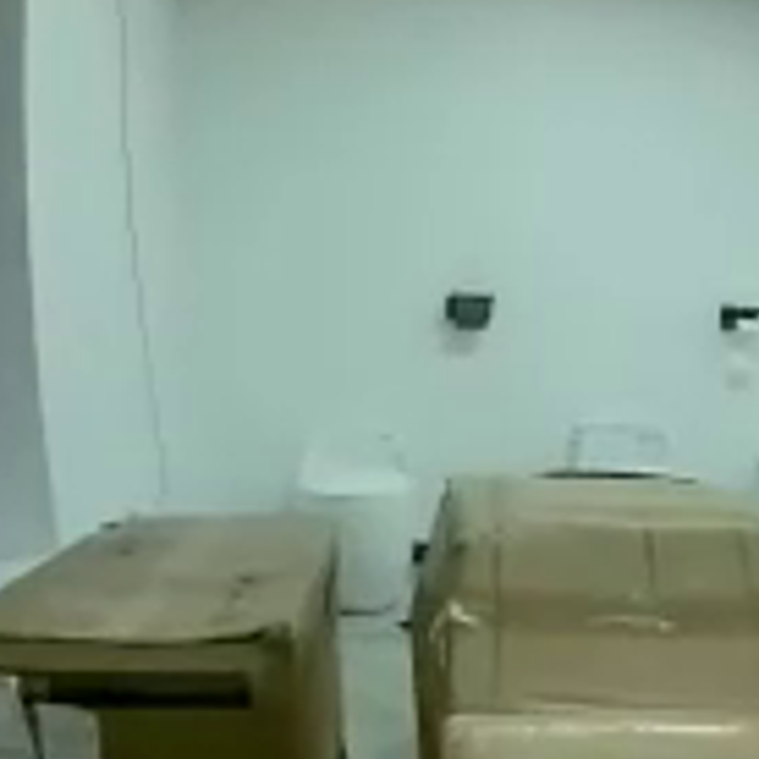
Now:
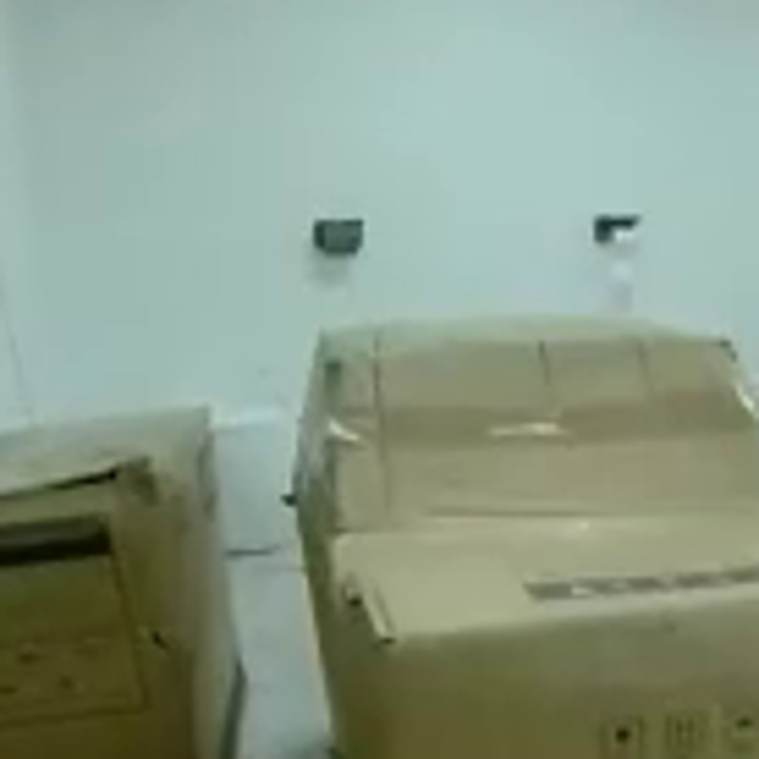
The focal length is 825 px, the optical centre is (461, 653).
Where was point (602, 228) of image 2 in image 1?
[726, 317]
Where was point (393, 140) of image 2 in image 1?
[531, 217]
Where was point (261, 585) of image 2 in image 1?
[368, 653]
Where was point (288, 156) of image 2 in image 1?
[428, 226]
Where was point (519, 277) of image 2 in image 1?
[643, 361]
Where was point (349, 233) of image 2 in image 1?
[480, 308]
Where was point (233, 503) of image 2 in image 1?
[349, 570]
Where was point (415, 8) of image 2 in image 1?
[561, 87]
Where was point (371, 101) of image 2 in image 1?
[511, 178]
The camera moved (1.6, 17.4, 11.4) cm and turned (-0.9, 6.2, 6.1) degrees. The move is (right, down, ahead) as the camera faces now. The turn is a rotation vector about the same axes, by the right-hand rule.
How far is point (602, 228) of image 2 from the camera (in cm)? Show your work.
Same point in image 1: (726, 317)
Lens distortion: too large to triangulate
Depth by eye ≈ 270.3 cm
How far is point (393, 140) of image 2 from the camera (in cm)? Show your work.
Same point in image 1: (531, 217)
Lens distortion: too large to triangulate
Depth by eye ≈ 246.0 cm
